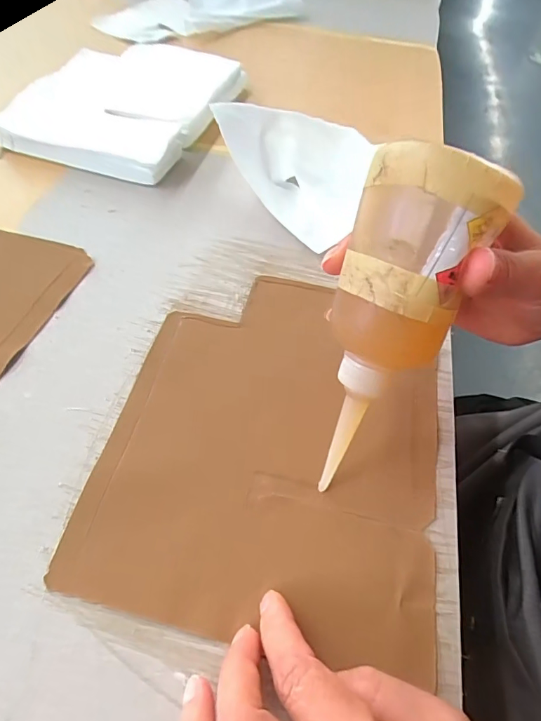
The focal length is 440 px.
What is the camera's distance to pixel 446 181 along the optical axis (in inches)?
6.80

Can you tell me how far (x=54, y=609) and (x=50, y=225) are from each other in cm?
29.1

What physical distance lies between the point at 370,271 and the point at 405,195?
0.112ft

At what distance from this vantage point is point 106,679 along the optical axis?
0.200m

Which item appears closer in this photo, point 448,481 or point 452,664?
point 452,664

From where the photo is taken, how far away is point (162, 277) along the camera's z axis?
0.349m

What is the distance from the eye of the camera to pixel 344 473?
0.262m

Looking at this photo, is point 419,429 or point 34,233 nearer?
point 419,429

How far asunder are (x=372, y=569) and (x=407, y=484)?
0.054 meters

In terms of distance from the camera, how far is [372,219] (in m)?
0.195

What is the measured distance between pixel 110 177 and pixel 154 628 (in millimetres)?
374

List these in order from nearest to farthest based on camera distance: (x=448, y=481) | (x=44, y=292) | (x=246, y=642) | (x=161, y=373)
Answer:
(x=246, y=642), (x=448, y=481), (x=161, y=373), (x=44, y=292)

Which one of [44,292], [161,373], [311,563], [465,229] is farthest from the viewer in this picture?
[44,292]

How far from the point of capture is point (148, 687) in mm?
200

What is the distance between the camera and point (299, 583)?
0.745 ft

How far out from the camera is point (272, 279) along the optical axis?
352 mm

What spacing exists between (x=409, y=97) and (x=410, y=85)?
1.72 inches

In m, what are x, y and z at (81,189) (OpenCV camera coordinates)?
(-0.175, -0.158, 0.403)

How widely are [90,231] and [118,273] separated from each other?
54 mm

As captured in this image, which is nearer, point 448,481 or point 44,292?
point 448,481

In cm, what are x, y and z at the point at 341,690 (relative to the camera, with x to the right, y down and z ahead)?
(2.6, 12.4, 16.6)

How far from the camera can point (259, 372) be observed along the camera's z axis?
0.988 feet

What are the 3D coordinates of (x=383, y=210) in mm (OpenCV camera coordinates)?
(48, -64, 189)
